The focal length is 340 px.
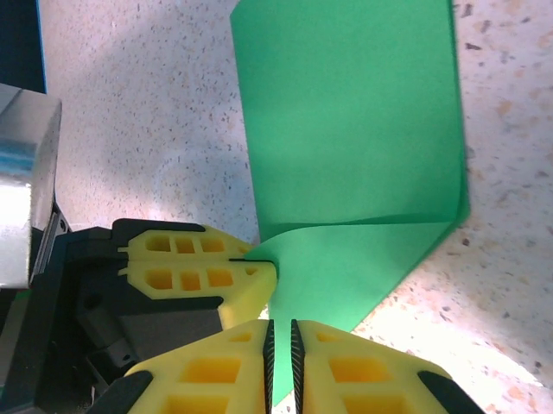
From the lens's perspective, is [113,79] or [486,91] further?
[113,79]

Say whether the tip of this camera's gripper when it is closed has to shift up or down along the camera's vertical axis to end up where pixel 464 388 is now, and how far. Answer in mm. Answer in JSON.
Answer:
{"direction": "down", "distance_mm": 20}

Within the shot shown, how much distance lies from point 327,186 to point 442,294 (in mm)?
56

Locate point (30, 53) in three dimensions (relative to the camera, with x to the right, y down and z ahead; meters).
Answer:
(-0.407, -0.260, 0.552)

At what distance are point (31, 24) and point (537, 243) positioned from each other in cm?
72.6

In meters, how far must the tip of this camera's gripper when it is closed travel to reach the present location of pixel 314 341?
0.020

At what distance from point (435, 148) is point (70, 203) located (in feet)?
1.707

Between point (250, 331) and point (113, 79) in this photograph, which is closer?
point (250, 331)

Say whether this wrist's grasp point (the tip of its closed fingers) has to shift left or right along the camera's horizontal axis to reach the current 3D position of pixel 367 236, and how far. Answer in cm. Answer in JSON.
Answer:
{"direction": "right", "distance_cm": 3.1}

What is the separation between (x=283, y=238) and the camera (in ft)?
0.488

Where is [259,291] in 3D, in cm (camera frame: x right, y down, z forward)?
(-0.8, 3.4, 14.2)

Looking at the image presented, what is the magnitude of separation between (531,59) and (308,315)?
0.380 feet

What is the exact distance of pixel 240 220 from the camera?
0.588ft

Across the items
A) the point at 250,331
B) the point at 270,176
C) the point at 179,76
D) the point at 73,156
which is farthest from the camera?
the point at 73,156

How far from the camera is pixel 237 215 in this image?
0.596 ft

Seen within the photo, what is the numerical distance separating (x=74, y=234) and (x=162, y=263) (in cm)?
3.8

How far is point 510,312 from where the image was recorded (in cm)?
9.1

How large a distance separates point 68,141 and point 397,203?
1.586 feet

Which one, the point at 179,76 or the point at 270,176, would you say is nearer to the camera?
the point at 270,176

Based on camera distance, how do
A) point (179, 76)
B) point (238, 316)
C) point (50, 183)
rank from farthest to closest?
point (179, 76), point (238, 316), point (50, 183)

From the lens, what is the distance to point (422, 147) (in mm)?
104

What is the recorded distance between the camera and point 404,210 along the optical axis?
111mm

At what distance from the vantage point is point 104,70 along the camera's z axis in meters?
0.322

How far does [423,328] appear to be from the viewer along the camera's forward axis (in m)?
0.110

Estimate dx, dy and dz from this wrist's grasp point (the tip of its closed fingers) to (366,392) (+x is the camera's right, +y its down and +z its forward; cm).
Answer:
(1.4, -0.4, -3.7)

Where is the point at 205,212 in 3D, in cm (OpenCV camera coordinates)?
(-4.4, 0.1, 20.6)

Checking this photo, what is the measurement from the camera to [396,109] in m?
0.110
